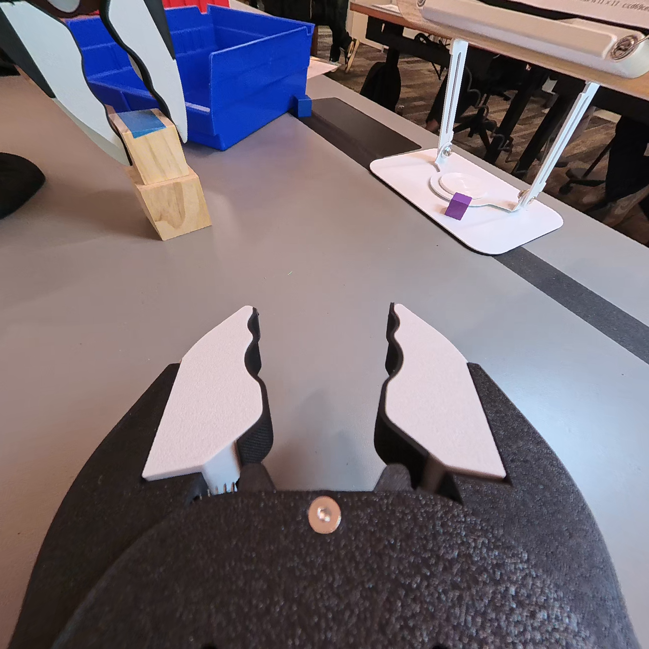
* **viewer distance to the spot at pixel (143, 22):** 0.182 m
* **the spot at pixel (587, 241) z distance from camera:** 0.326 m
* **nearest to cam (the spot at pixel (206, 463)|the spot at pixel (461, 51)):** the spot at pixel (206, 463)
